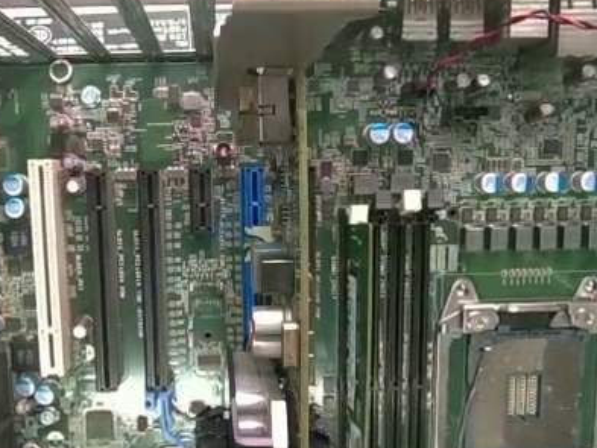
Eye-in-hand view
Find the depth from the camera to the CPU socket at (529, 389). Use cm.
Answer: 26.6 centimeters
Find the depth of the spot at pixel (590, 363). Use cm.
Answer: 26.9 centimeters
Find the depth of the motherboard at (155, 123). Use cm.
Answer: 23.7 centimeters
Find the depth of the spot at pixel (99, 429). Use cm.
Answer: 24.2 centimeters
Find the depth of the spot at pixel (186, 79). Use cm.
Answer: 23.8 centimeters
